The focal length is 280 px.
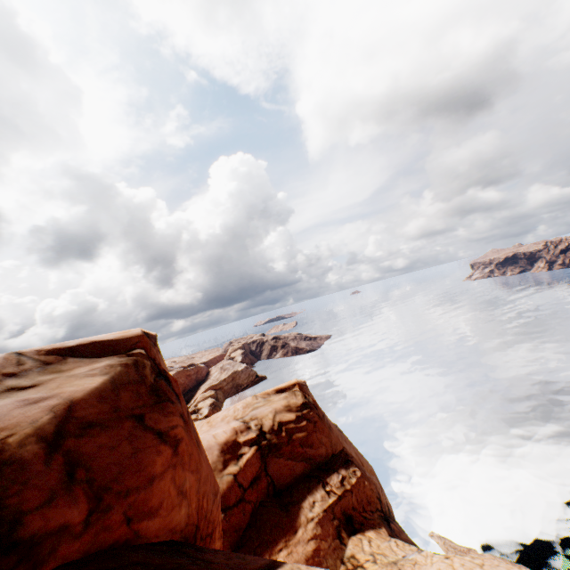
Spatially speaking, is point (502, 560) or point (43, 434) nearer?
point (43, 434)

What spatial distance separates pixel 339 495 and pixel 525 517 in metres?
25.1

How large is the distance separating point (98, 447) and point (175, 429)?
1.69 m

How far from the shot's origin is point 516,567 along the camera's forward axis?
11719 millimetres

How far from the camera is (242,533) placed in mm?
14820

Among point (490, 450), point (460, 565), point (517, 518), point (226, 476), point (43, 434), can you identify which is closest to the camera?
point (43, 434)

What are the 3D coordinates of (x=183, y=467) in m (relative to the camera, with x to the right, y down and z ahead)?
(-2.43, 4.34, 6.80)

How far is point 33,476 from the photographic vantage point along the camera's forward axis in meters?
4.81

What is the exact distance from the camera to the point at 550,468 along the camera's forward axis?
33.0 meters

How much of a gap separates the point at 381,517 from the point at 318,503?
4.39 m

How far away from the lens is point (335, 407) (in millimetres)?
63625

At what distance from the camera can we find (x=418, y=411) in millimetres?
52750

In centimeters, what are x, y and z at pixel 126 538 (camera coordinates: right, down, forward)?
(-297, 476, 535)

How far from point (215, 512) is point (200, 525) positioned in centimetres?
126

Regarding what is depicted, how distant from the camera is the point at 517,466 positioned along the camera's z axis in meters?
34.5

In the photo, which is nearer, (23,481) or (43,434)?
(23,481)

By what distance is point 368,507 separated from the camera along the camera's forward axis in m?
18.2

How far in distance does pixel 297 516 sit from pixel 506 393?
2036 inches

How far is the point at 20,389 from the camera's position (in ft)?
20.8

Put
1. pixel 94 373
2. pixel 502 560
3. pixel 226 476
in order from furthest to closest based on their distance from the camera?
pixel 502 560, pixel 226 476, pixel 94 373

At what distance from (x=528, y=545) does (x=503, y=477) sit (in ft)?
28.3

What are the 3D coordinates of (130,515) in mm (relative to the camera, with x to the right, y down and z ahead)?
(-2974, 4430, 5484)

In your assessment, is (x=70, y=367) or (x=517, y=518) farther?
(x=517, y=518)
